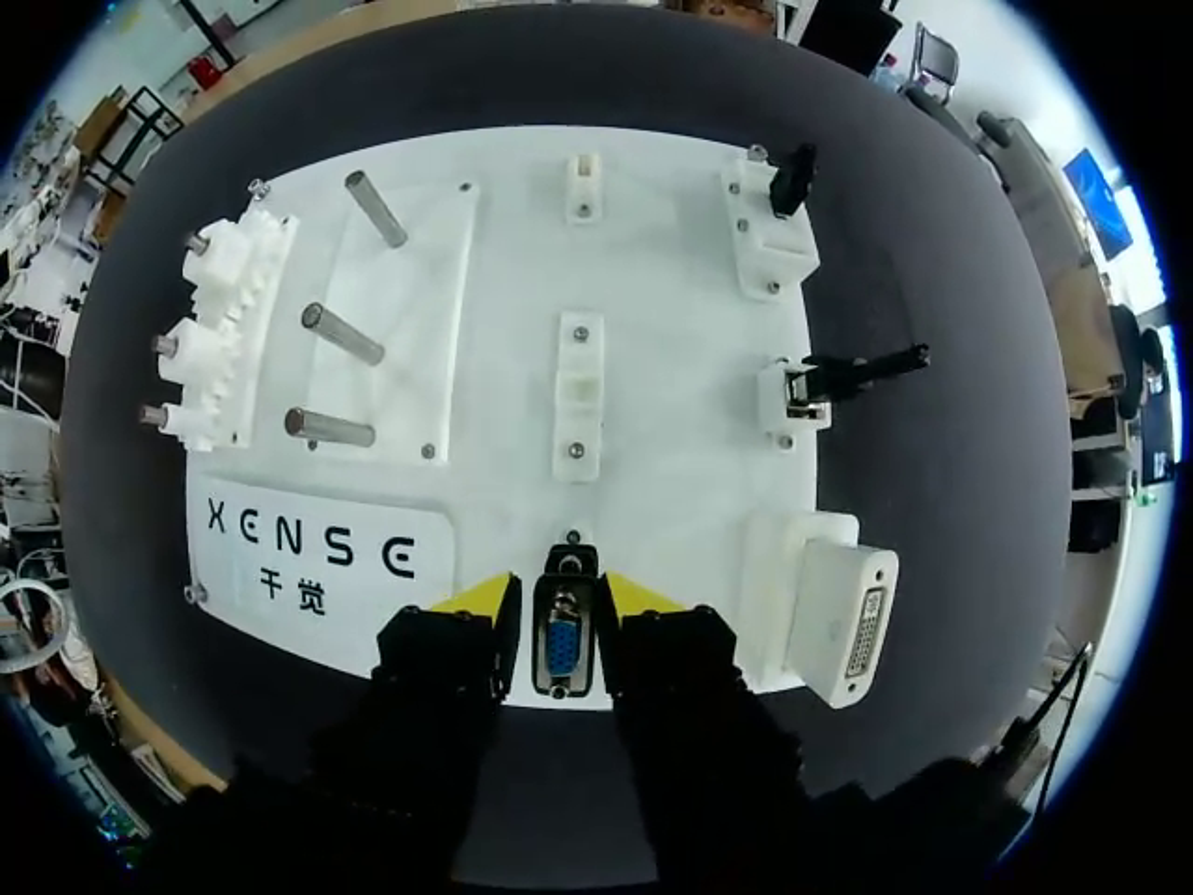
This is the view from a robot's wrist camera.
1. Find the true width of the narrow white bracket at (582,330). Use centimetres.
About 1.6 cm
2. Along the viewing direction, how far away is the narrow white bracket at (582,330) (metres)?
About 0.135 m
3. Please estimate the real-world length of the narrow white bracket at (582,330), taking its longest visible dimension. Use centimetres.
About 5.9 cm
